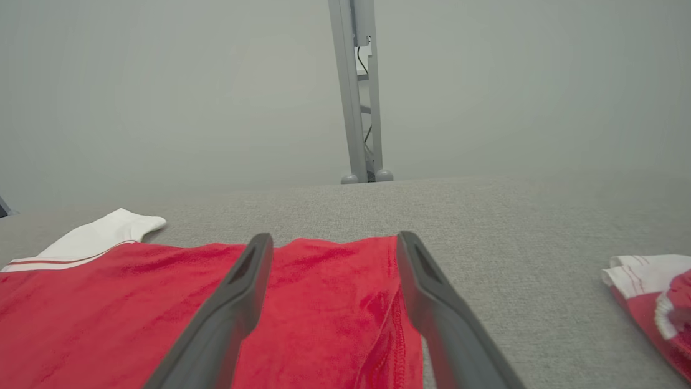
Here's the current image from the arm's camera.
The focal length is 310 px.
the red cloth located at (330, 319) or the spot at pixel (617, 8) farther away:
the spot at pixel (617, 8)
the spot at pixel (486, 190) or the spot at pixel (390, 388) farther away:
the spot at pixel (486, 190)
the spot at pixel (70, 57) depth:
0.591 m
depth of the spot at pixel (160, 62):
0.598 m
